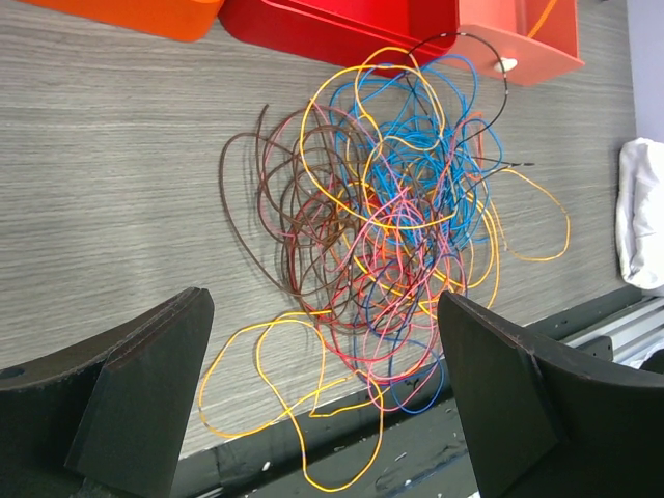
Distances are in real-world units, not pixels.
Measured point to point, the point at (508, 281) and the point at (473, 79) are 224 millimeters apart.
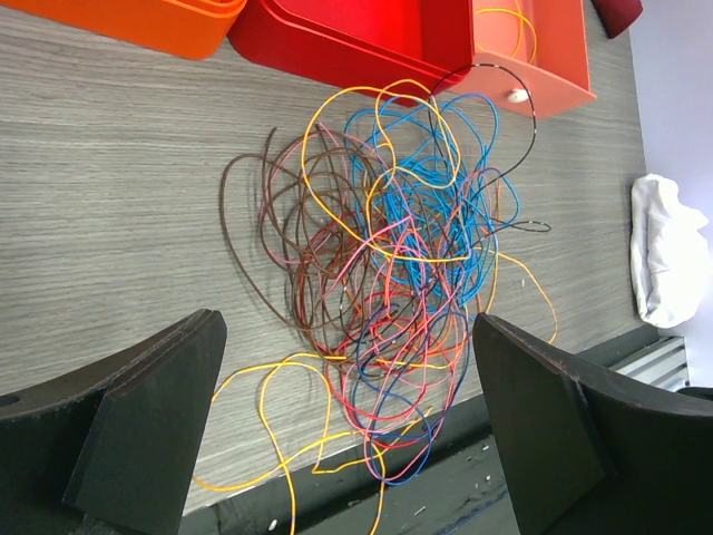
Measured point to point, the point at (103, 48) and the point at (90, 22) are 14 millimeters apart.
